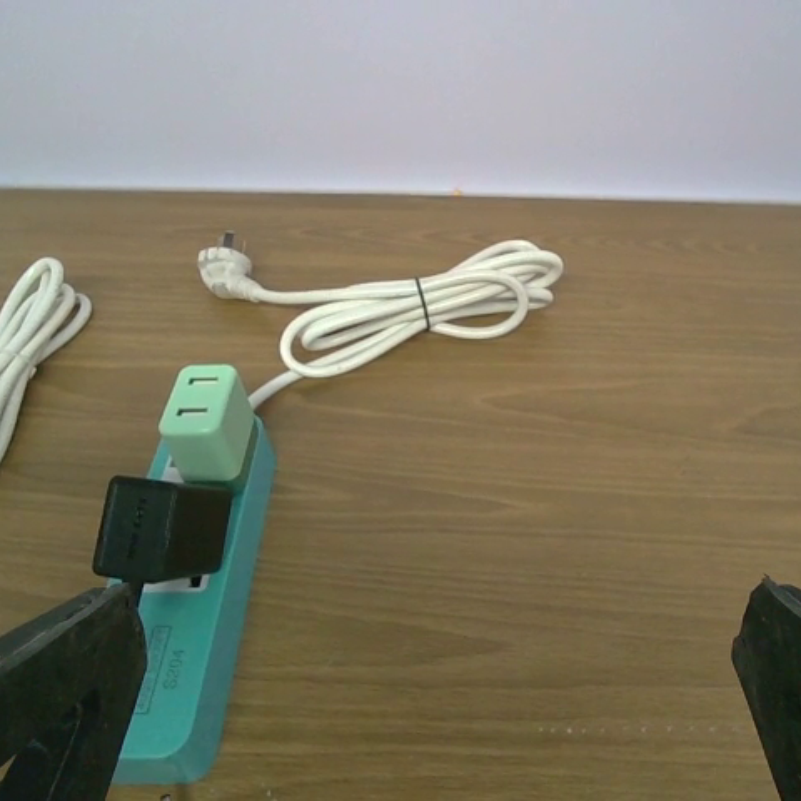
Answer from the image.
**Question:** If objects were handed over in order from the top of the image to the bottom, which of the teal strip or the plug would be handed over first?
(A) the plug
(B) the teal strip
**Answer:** (A)

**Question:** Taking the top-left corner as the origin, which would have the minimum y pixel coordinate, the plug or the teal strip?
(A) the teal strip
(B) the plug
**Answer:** (B)

